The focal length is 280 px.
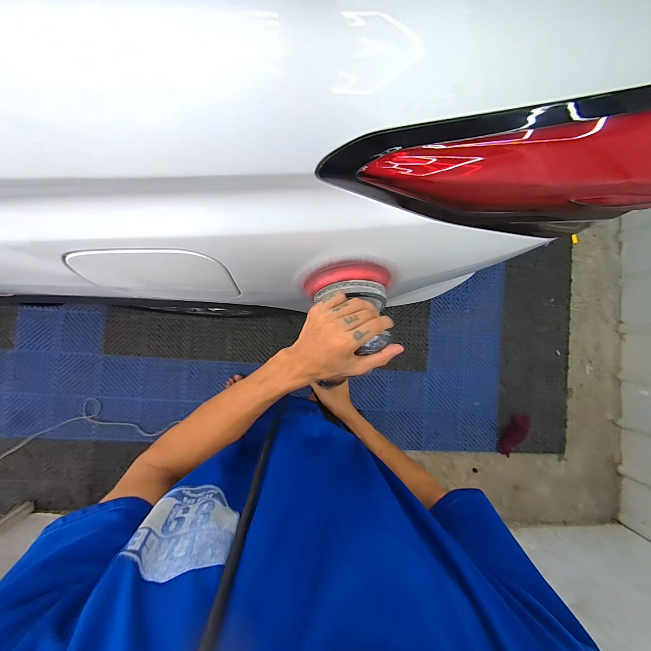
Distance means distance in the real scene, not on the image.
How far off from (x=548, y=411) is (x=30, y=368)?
8.641ft

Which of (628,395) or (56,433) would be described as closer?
(56,433)

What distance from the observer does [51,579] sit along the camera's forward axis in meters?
0.177

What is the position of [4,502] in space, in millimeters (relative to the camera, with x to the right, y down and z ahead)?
(-1576, 869, 1389)

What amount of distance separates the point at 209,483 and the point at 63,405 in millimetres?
1629

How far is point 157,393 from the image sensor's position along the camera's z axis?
1411 mm

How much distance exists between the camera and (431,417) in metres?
1.475

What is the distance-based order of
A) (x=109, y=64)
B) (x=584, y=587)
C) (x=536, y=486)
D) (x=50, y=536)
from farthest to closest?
(x=536, y=486) → (x=584, y=587) → (x=109, y=64) → (x=50, y=536)

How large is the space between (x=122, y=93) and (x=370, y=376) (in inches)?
51.81

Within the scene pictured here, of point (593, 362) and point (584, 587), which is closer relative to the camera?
point (584, 587)

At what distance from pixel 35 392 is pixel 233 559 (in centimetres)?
179.2

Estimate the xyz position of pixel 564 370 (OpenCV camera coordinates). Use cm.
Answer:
(132.7, 25.0, 156.8)

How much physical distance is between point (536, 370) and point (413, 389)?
2.245ft

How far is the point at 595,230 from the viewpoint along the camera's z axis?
1670mm

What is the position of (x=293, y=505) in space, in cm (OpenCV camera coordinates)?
(-2.8, 16.0, 25.2)

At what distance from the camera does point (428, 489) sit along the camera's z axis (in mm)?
447

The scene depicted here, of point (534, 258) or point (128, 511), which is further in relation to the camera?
point (534, 258)

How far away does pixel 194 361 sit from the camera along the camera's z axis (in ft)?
4.632

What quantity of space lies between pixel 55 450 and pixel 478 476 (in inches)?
82.28

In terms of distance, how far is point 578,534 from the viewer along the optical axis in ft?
4.484

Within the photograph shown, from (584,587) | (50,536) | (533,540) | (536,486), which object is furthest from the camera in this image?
(536,486)

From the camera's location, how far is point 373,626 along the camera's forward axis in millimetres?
179

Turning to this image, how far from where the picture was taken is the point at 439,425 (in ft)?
4.857
